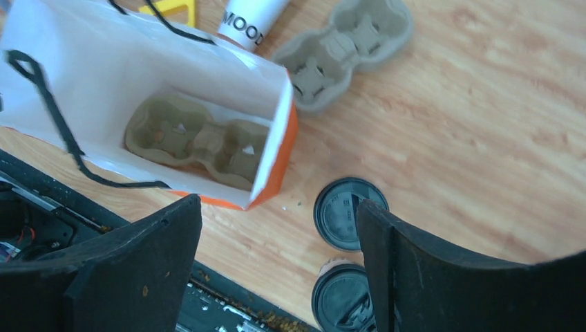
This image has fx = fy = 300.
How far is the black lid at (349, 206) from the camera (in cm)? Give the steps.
Actual span ≈ 8.5 cm
Edge pixels: (326, 240), (367, 181)
Span in pixels = √((367 - 326)² + (240 - 181)²) = 72 px
Distance = focal length × actual span / span in pixels = 300 × 8.5 / 72 = 35.4 cm
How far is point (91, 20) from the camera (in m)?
0.27
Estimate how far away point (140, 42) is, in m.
0.31
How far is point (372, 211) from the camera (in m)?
0.12
